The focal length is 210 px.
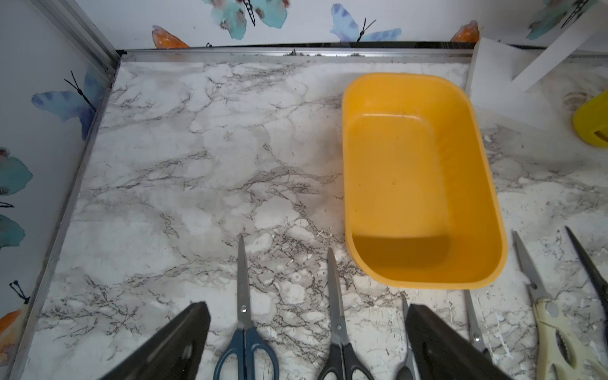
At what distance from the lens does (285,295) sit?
25.5 centimetres

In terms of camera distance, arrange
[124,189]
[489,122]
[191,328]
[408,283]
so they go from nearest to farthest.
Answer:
[191,328] → [408,283] → [124,189] → [489,122]

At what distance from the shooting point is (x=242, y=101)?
0.342 metres

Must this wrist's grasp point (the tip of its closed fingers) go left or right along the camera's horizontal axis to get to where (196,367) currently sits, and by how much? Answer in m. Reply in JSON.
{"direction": "left", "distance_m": 0.048}

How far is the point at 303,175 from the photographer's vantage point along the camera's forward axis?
0.303 meters

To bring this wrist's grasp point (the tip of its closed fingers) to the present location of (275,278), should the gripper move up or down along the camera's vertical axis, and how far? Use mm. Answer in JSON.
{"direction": "down", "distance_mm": 46}

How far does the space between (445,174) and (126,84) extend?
0.512 m

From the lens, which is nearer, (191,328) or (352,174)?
(191,328)

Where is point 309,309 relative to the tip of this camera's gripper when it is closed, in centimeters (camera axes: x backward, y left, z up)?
(-15.6, -0.3, -7.7)

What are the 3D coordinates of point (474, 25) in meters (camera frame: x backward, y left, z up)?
(-0.375, -0.295, 0.278)

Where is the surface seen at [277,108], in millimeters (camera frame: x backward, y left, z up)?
(-339, 47, 127)

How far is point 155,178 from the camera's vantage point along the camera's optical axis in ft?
0.978

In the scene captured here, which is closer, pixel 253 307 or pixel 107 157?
pixel 253 307

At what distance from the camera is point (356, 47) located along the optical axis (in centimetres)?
38.9

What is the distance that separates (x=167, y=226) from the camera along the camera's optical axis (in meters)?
0.278

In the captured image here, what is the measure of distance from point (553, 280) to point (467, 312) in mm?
122

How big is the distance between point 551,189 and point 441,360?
0.387 metres

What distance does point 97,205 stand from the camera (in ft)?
0.934

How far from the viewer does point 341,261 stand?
0.268 metres

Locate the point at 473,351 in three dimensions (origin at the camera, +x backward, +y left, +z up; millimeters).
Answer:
(-66, -52, -46)

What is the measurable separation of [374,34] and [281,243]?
1.245 feet

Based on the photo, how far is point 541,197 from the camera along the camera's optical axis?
0.300 m

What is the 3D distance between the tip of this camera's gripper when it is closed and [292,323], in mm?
177

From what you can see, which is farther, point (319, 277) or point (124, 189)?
point (124, 189)

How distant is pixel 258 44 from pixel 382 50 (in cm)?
22.4

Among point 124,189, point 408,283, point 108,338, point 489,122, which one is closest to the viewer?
point 408,283

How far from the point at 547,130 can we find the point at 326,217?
353mm
